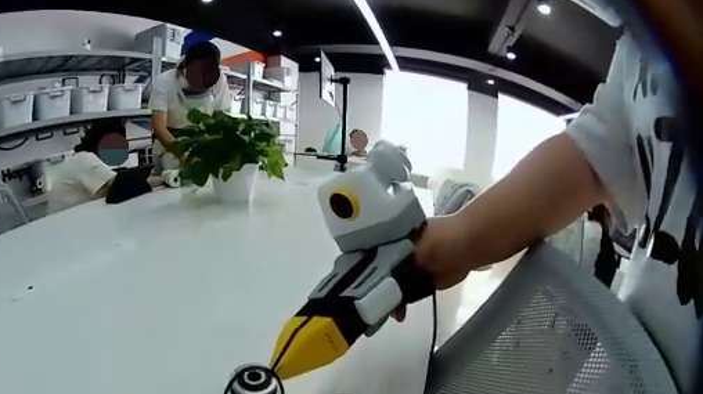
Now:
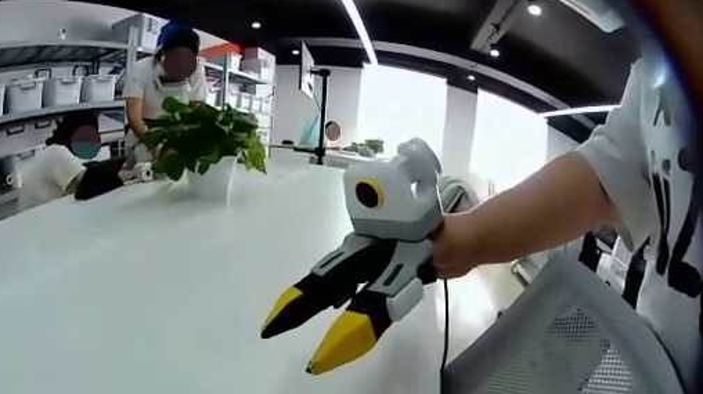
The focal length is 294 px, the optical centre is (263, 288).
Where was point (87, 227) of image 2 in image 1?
[119, 227]
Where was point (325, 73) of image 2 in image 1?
[345, 81]
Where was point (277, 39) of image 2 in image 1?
[298, 47]
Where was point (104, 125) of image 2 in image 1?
[131, 132]
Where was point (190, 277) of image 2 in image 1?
[211, 270]
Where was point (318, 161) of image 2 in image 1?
[341, 168]
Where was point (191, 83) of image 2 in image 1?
[214, 94]
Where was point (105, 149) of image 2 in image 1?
[134, 156]
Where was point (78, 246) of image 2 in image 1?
[110, 244]
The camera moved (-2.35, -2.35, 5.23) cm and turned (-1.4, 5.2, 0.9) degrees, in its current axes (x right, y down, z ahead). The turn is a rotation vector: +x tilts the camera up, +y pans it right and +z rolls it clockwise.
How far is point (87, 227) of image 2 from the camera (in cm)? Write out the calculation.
Same point in image 1: (119, 227)
Lens distortion: too large to triangulate
Depth by eye: about 59.9 cm
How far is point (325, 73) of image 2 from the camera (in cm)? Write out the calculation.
Same point in image 1: (345, 81)
Lens distortion: too large to triangulate
Depth by eye: about 160.8 cm
